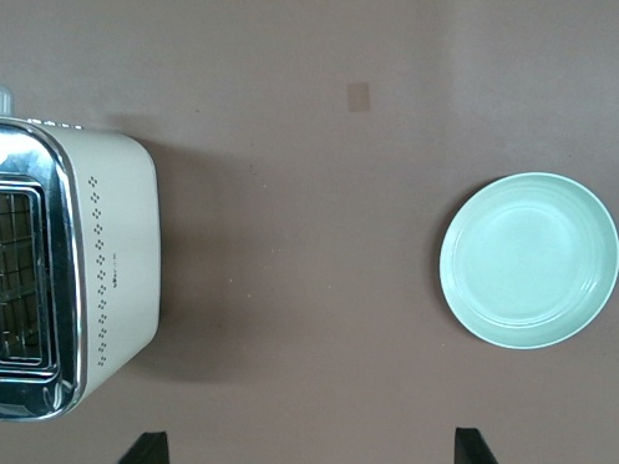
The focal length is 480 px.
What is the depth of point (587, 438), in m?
0.594
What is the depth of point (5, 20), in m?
0.512
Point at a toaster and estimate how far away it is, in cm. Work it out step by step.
Position in the image: (51, 241)
Edge pixels: (51, 122), (51, 417)
Size in pixels = 417 - 122 = 295 px
Physical size ~ 24.2 cm
Distance from the camera = focal length * physical size / size in pixels = 480 * 24.2 / 295 = 39.4 cm
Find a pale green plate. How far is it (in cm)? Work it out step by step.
Position in the image: (531, 250)
Edge pixels: (529, 174), (529, 347)
Size in pixels = 347 - 174 = 173 px
Physical size ~ 19.7 cm
Distance from the camera = focal length * physical size / size in pixels = 480 * 19.7 / 173 = 54.7 cm
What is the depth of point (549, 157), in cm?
53.2
